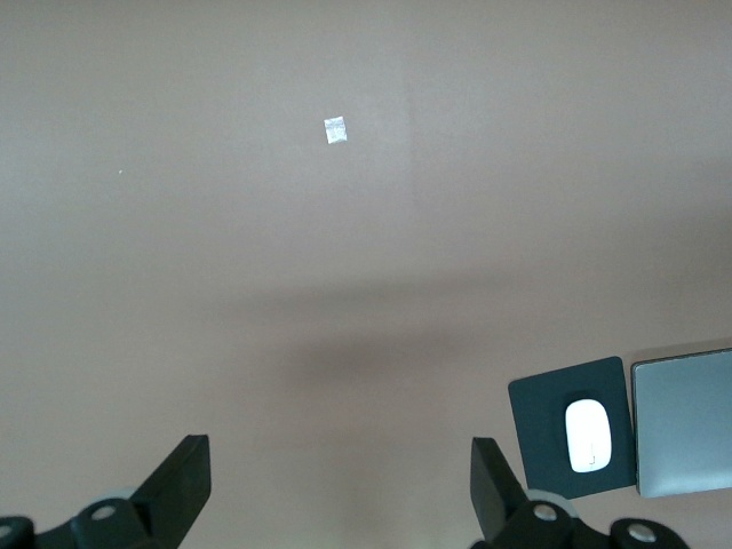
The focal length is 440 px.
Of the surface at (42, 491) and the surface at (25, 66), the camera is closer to the surface at (25, 66).
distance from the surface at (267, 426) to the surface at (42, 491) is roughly 13.9in
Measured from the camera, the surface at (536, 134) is 21.8in away.
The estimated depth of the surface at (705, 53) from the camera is 21.0in.
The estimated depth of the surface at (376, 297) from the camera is 23.4in.
